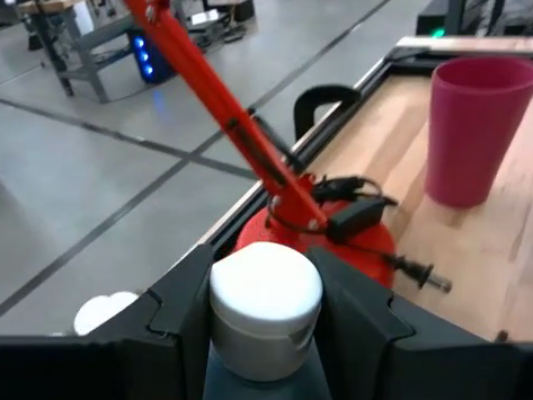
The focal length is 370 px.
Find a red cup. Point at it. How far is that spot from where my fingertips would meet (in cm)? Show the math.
Where the fingertips would meet: pixel (260, 269), depth ≈ 11.0 cm
Red cup: pixel (480, 112), depth ≈ 29.6 cm
Forward = object depth - fingertip depth = 29.6 - 11.0 = 18.6 cm
Right of the fingertips ≈ 19.8 cm
Down from the fingertips ≈ -9.6 cm
Total distance = sqrt(forward^2 + right^2 + down^2) = sqrt(18.6^2 + 19.8^2 + (-9.6)^2) = 28.8 cm
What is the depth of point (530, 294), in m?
0.285
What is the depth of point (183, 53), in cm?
29.4
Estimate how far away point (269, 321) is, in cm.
7.7
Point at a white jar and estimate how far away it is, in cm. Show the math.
Location: (265, 282)
Edge pixels: (265, 242), (265, 381)
Span in pixels = 381 - 242 = 139 px
Real span ≈ 3.3 cm
Depth = focal length * real span / span in pixels = 370 * 3.3 / 139 = 8.8 cm
